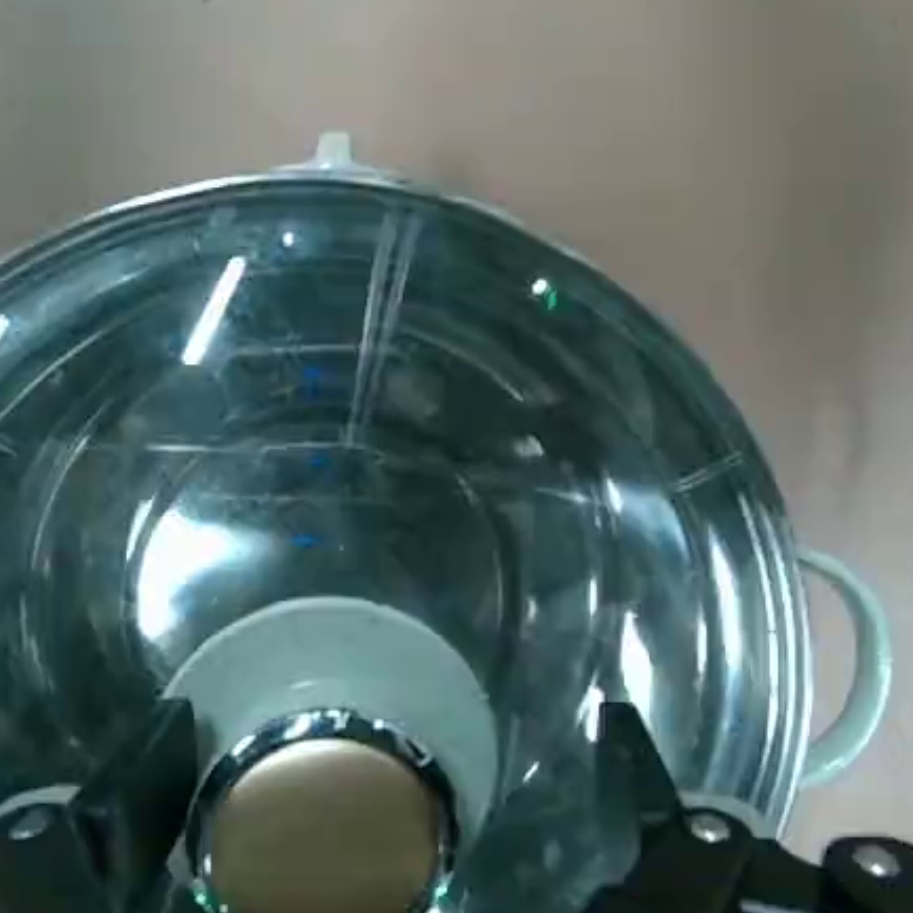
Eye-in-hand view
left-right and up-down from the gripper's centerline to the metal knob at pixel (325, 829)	0.010m left and 0.006m down
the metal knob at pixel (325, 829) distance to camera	0.131m
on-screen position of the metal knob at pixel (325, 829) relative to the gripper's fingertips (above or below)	below
